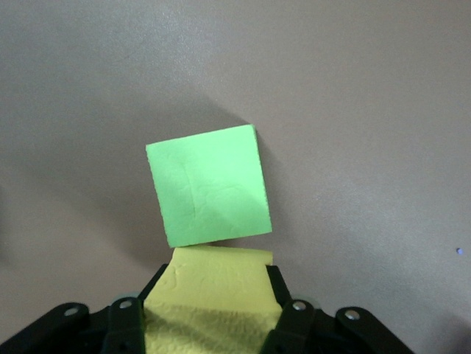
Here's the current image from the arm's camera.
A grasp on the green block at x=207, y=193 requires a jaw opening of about 6 cm.
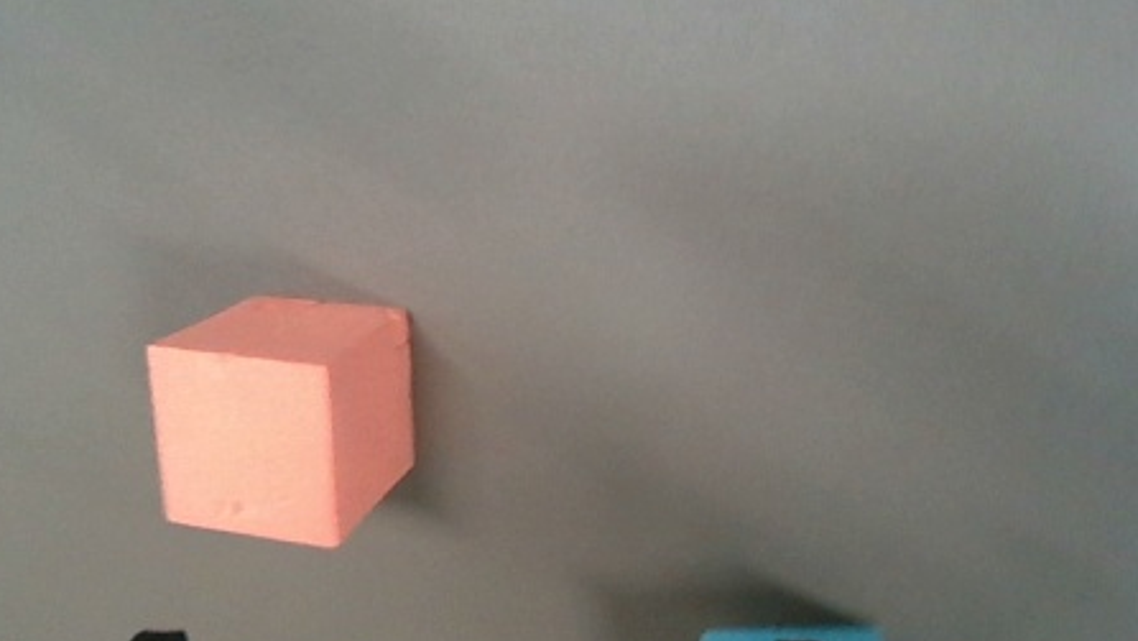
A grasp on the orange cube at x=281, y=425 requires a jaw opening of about 9 cm.
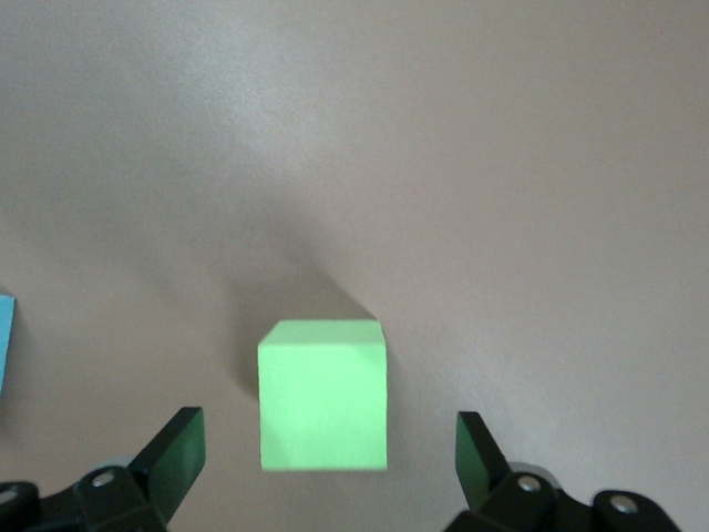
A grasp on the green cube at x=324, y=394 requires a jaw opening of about 6 cm.
